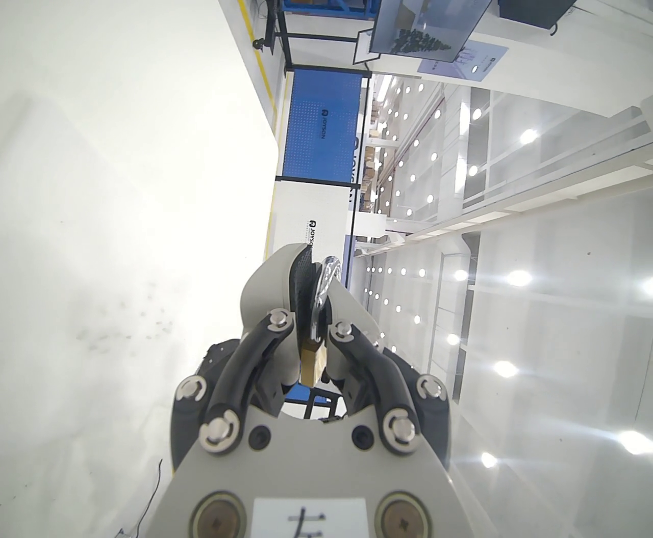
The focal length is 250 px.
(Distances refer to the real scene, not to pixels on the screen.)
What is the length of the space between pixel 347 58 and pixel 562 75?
2.466 meters

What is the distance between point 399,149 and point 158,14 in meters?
6.581

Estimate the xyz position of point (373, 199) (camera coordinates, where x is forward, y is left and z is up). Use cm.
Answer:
(614.7, -142.3, 177.3)

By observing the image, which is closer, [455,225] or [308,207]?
[308,207]

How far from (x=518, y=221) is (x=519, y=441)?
338.6 centimetres

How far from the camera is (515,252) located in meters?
3.793

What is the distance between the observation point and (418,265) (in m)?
5.732

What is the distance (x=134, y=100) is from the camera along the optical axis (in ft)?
0.592

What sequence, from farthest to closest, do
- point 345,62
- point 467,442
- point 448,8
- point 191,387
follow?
point 467,442 > point 345,62 > point 448,8 > point 191,387

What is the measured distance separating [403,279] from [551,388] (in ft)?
11.353

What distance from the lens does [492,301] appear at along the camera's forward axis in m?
4.059

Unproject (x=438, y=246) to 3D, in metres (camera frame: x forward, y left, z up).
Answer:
(5.243, -2.622, 0.495)

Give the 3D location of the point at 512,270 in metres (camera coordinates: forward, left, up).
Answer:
(3.790, -3.130, -0.010)

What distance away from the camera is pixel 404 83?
486.4 cm

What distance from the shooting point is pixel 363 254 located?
6542mm

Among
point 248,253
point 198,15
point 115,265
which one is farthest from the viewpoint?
point 248,253

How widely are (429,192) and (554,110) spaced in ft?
7.905

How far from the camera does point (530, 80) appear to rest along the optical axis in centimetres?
260.0

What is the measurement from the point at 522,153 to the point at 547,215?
1.019 metres

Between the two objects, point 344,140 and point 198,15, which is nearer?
point 198,15

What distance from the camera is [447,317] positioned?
4.902 metres

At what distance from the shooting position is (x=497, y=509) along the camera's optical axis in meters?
3.461

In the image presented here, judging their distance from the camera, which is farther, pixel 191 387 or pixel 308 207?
pixel 308 207
